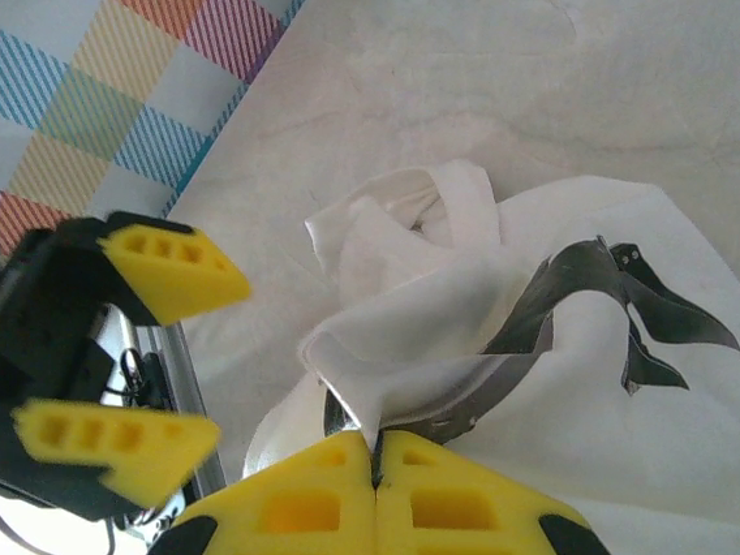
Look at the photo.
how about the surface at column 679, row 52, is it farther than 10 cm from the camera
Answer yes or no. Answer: Yes.
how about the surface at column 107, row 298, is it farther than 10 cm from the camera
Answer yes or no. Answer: Yes.
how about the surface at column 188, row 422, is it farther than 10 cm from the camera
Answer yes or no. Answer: Yes.
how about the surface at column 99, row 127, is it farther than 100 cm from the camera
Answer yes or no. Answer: No.
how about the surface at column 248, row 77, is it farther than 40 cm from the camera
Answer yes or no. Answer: Yes.
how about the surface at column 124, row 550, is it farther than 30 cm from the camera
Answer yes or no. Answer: Yes.
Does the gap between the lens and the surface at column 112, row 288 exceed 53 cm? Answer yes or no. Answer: No.
